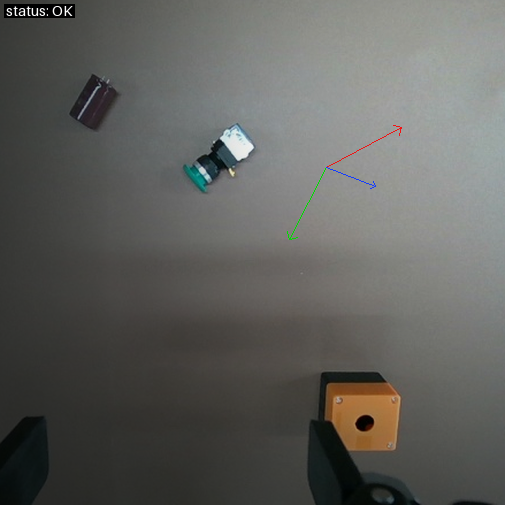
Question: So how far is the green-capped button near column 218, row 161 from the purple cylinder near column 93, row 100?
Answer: Approx. 0.150 m

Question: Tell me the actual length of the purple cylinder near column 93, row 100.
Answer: Approx. 0.054 m

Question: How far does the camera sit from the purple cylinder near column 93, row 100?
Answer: Approx. 0.481 m

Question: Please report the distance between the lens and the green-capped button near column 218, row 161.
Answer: Approx. 0.494 m

